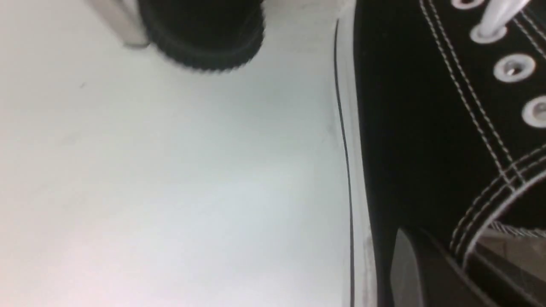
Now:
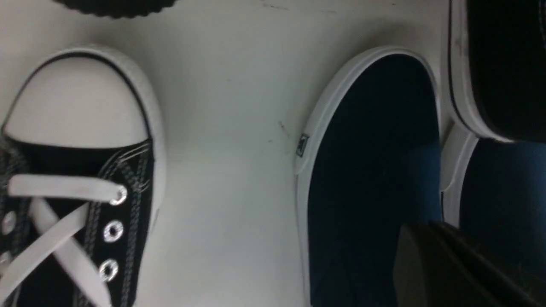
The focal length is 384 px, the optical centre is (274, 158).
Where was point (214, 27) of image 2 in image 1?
[264, 72]
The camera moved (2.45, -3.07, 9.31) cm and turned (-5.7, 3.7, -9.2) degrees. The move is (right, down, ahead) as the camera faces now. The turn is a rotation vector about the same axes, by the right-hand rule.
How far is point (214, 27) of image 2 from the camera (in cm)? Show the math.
Match in image 1: (264, 72)
Lens distortion: small
Corrected for the turn = (264, 72) rotated by (5.7, -3.7, 9.2) degrees = (256, 28)
Parallax in x = 256 - 214 = 42 px
Pixels from centre = 256 - 274 = -18 px
Depth = (focal length * move right - pixels from centre * move ahead) / parallax = (384 * 2.45 - (-18) * 9.31) / 42 = (940.8 - (-167.58)) / 42 = 1108.38 / 42 = 26.4 cm
